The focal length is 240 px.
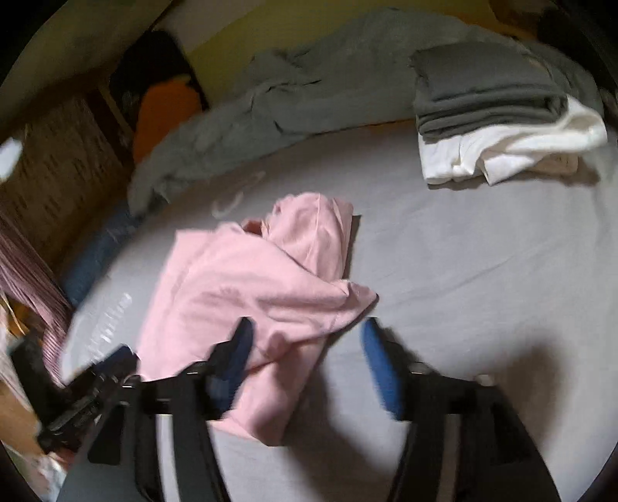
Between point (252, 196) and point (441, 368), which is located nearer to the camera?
point (441, 368)

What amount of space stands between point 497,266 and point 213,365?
178 mm

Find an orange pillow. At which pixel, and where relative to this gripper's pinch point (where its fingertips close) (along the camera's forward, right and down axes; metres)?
[166,112], offset (0.644, -0.644, -0.705)

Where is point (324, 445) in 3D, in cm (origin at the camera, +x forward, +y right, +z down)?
(10.6, 0.9, 10.7)

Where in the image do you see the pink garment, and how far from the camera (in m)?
[251,294], 0.159 m

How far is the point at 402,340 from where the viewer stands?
13.1 centimetres

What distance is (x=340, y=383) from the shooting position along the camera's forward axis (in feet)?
0.427

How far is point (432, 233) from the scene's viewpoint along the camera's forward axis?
0.174 m

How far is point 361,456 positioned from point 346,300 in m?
0.098

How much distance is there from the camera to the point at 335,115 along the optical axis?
1.345 feet

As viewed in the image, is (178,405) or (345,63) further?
(345,63)

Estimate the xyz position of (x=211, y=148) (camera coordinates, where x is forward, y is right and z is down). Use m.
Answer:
(0.628, -0.302, -0.346)

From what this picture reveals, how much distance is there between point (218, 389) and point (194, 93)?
4.030 feet

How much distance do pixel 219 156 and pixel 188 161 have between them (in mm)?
142

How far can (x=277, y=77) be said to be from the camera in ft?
2.156

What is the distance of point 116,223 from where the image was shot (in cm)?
65.9

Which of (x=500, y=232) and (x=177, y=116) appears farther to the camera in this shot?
(x=177, y=116)

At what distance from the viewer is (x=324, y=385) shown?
0.437ft

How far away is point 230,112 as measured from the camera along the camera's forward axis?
586mm
